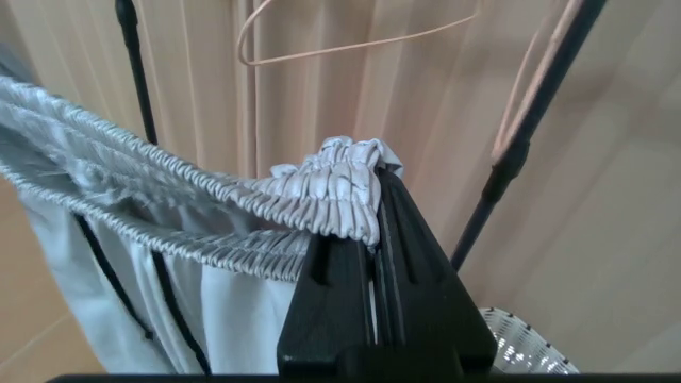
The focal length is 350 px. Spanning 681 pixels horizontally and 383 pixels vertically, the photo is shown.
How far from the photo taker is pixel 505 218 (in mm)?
881

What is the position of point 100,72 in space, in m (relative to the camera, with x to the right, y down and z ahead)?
(-0.758, -0.377, 1.085)

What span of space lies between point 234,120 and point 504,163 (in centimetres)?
77.2

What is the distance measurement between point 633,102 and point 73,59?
1481mm

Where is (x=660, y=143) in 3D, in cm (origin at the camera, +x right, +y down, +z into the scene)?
(61.5, -9.5, 66.7)

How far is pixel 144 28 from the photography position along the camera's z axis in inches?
35.31

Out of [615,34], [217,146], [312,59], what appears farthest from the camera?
[217,146]

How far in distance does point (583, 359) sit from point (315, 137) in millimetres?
1012

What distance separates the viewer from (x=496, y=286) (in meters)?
1.018

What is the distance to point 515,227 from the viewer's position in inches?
34.99

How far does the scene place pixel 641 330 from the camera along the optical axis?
89.3 cm

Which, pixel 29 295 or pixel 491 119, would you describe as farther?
pixel 29 295

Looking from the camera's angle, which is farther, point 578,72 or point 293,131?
point 293,131

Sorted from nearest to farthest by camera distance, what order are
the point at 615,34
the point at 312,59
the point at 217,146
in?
the point at 615,34 < the point at 312,59 < the point at 217,146

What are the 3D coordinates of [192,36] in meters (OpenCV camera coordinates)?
(-0.363, -0.380, 0.845)

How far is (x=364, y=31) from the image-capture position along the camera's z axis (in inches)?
28.07

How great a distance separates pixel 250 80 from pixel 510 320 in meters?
0.785

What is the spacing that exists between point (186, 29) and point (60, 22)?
495 millimetres

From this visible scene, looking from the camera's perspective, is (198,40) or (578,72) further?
(198,40)

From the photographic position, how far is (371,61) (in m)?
0.752

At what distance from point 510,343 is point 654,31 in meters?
0.591

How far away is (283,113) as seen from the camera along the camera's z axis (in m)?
0.903

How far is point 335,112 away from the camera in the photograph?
0.833 meters
